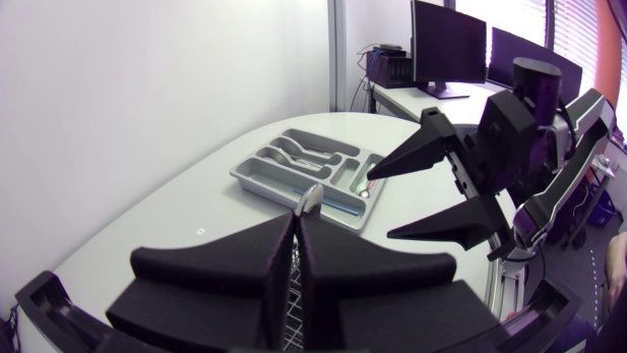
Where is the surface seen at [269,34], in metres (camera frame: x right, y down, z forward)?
(-0.173, -0.579, 0.800)

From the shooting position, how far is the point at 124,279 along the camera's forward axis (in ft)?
1.137

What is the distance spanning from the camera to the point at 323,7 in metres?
1.020

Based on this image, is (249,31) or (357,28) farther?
(357,28)

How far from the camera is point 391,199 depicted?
0.550 meters

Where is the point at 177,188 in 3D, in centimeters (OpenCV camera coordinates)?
(-40.2, 4.3, 60.0)

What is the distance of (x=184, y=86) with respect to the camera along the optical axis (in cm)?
58.9

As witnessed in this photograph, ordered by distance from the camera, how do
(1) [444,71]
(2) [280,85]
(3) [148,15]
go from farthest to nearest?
(1) [444,71], (2) [280,85], (3) [148,15]

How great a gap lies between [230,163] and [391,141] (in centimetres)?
55.1

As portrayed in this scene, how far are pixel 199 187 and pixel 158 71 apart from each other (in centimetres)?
36.3

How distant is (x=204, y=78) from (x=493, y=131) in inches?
29.88

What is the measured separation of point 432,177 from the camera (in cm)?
60.7

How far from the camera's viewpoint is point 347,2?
1.170 metres

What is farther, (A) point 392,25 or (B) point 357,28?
(A) point 392,25

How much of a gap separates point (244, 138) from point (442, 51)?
1.133 metres

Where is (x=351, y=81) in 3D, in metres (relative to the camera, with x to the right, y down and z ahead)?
(0.267, -0.647, 1.482)

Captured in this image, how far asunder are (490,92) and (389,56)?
1.004 m

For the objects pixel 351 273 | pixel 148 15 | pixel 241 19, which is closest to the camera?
pixel 351 273

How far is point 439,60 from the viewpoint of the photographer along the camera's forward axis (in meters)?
1.020

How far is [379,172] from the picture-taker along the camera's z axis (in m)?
0.194

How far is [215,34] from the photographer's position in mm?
603

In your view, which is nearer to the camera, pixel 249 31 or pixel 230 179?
pixel 230 179

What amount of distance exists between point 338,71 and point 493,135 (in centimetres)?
86.1
